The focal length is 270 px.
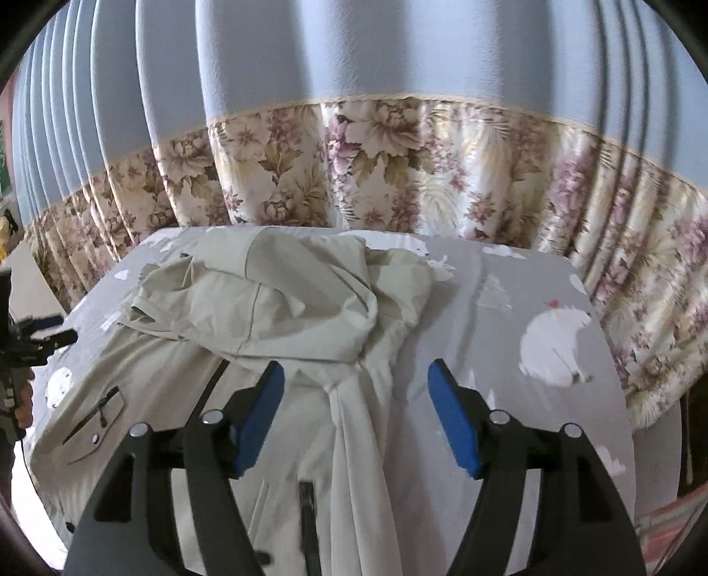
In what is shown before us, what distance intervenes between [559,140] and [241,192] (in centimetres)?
63.5

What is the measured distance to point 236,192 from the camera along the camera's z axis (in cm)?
52.0

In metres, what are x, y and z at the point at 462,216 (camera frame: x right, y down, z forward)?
(0.198, -0.139, 0.459)

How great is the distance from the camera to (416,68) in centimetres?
35.6

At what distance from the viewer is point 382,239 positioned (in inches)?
18.44

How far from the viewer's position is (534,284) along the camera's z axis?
13.69 inches

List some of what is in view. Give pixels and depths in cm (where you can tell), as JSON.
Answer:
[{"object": "bed", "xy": [509, 319], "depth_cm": 30.2}, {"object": "pale beige jacket", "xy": [283, 310], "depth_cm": 28.2}, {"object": "floral curtain", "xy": [398, 177], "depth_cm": 52.2}, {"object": "zip pocket", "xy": [95, 419]}]

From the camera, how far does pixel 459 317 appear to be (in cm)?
31.3

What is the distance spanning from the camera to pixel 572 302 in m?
0.310

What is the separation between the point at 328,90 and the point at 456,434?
52.4cm

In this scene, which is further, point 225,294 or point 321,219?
point 321,219

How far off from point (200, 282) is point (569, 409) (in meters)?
0.463

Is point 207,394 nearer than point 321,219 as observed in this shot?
Yes

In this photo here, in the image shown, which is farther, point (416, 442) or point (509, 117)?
point (509, 117)

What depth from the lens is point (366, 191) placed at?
1.685 feet

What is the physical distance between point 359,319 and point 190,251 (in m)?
0.437

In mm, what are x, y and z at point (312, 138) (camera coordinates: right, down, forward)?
(-91, -332, 523)

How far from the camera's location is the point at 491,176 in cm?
38.3
